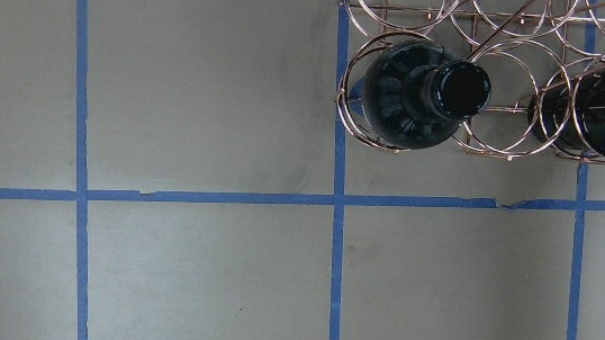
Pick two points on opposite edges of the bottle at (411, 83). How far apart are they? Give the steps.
Real span ≈ 7.0 cm
Opposite edges: (381, 53), (457, 129)
Span in pixels = √((457 − 381)² + (129 − 53)²) = 107 px
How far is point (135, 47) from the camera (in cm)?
48.5
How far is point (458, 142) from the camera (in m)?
0.500
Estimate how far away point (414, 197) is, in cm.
50.6
